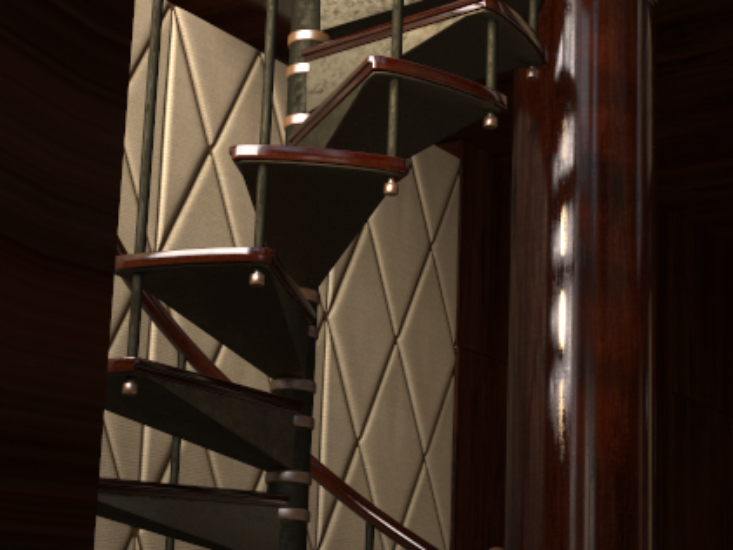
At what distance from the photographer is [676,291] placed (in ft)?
16.3

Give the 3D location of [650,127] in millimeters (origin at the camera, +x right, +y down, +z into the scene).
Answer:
(602, -312, 3258)

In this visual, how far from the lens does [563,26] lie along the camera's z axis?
3254 mm

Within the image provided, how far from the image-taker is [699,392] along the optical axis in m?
5.02

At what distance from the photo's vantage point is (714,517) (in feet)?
16.5

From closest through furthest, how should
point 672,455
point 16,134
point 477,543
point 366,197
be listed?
point 16,134 < point 366,197 < point 477,543 < point 672,455

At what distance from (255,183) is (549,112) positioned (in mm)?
906

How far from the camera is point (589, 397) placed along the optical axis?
3.04 meters

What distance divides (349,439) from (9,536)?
248 cm

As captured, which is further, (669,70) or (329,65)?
(669,70)

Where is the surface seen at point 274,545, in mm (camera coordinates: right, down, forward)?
(-161, 474, 2704)

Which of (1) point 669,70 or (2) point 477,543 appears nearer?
(1) point 669,70

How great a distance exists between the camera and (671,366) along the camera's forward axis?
487 centimetres

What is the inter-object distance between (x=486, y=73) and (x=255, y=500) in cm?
84

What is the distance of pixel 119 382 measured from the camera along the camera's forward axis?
8.22 feet

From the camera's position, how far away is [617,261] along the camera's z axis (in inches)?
123

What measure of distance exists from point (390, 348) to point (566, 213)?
1015mm

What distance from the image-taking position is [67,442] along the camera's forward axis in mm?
1456

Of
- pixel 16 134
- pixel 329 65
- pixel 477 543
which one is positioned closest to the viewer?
pixel 16 134

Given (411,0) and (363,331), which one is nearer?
(411,0)

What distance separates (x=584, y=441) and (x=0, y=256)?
1800 mm

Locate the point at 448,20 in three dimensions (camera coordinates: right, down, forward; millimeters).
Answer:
(144, -445, 2716)

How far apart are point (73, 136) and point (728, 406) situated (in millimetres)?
4035
